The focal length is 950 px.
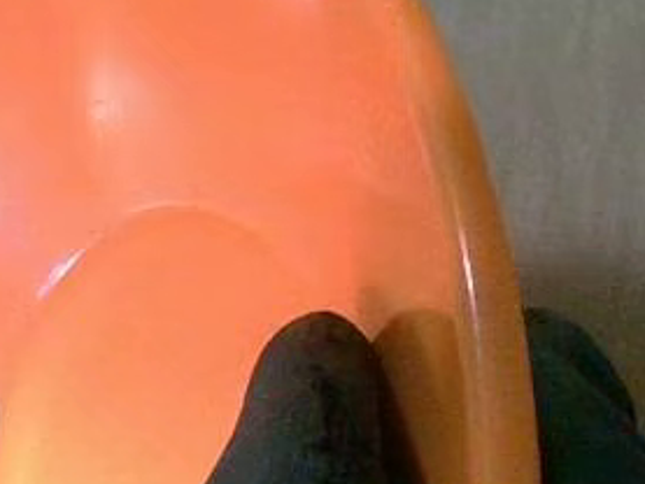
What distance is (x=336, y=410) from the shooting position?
0.074m

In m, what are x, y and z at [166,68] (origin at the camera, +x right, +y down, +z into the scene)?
(-0.022, -0.024, 0.133)

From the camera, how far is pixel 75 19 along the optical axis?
0.143 m

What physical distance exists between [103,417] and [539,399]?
3.96 inches

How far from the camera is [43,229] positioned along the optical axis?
0.166m

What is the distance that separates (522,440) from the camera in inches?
2.54

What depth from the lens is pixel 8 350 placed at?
6.91 inches

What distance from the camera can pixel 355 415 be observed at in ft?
0.245

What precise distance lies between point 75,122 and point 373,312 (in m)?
0.078

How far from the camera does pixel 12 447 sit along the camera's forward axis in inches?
6.89

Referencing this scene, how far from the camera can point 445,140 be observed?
71mm

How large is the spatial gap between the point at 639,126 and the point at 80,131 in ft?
0.308

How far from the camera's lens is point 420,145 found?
2.89 inches

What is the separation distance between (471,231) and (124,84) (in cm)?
8.7

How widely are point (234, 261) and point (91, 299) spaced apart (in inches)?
1.48

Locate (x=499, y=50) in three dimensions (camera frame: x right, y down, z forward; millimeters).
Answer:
(37, -40, 198)

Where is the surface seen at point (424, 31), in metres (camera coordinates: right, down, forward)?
(0.008, -0.017, 0.076)

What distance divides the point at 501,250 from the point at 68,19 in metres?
0.097
